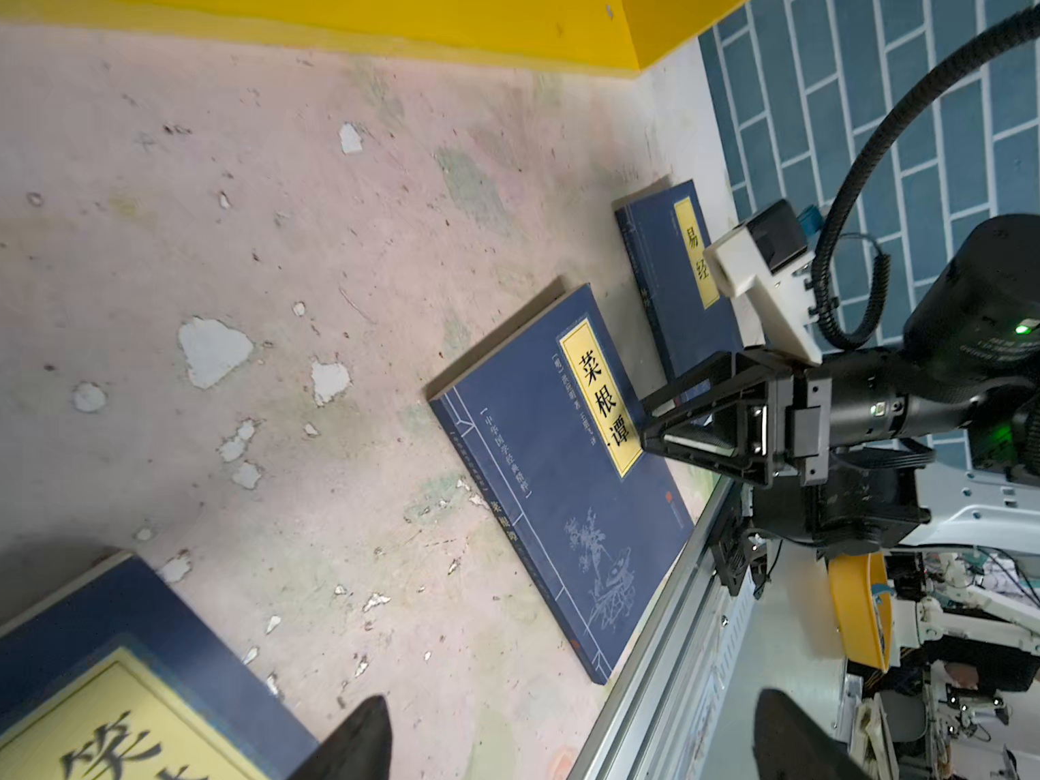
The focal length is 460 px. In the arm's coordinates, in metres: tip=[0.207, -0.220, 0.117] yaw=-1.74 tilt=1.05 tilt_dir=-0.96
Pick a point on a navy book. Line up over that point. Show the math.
Navy book: pixel (541, 413)
Where the gripper would land: (319, 644)
Gap right in the picture ≈ 0.097 m
Gap up in the picture ≈ 0.095 m
Picture right, in the arm's axes = (cos(yaw), sin(yaw)) = (cos(-1.74), sin(-1.74)) = (-0.168, -0.986)
Picture up, in the arm's axes = (-sin(yaw), cos(yaw)) = (0.986, -0.168)
Move = gap right × picture right + gap up × picture up = 0.097 × (-0.168, -0.986) + 0.095 × (0.986, -0.168) = (0.077, -0.112) m
Goal = tip + move = (0.207, -0.220) + (0.077, -0.112) = (0.284, -0.332) m
Distance to move = √(0.077² + (-0.112)²) = 0.136 m
Lined up before moving (within 0.02 m)? 0.136 ≥ 0.02, so no
